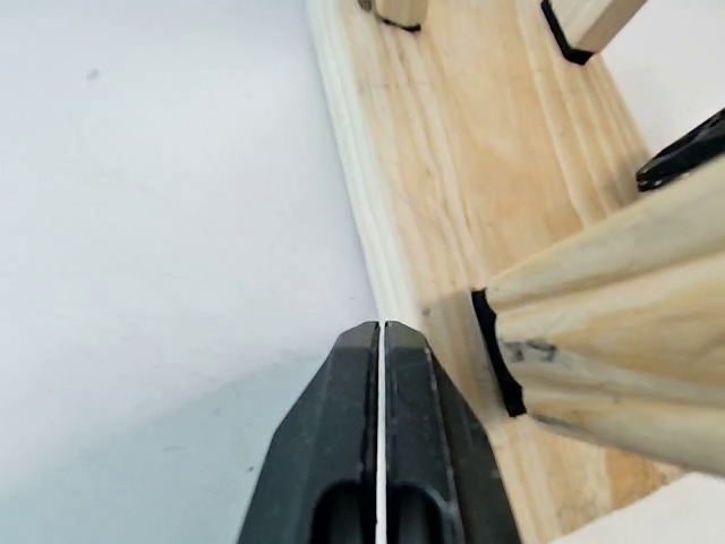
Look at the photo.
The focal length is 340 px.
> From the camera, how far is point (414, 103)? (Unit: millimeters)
122
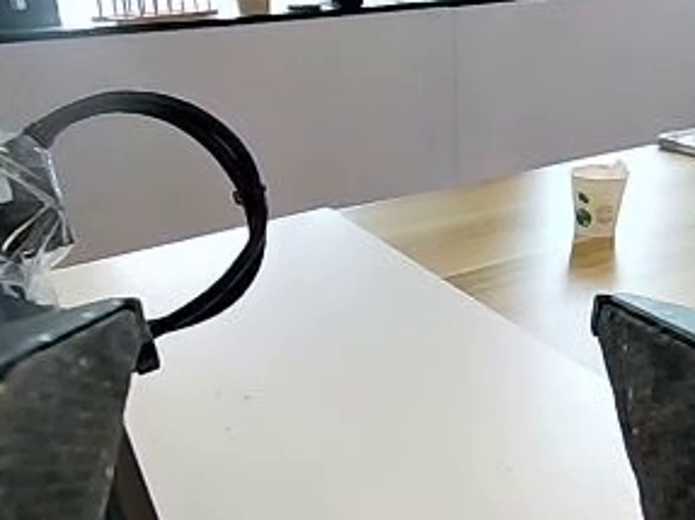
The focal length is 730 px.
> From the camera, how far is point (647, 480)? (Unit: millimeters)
85
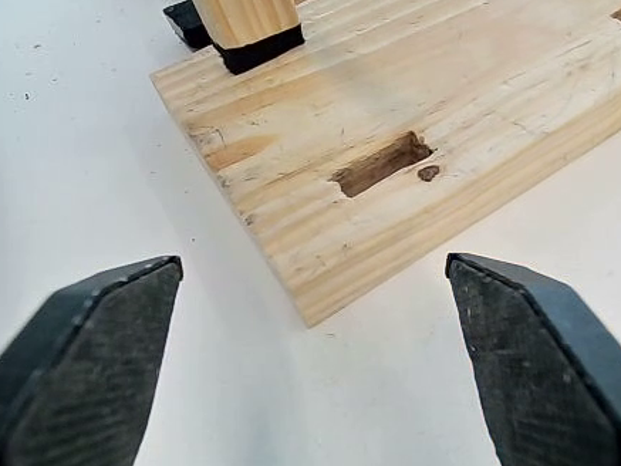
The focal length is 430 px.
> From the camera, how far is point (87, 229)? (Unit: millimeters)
184
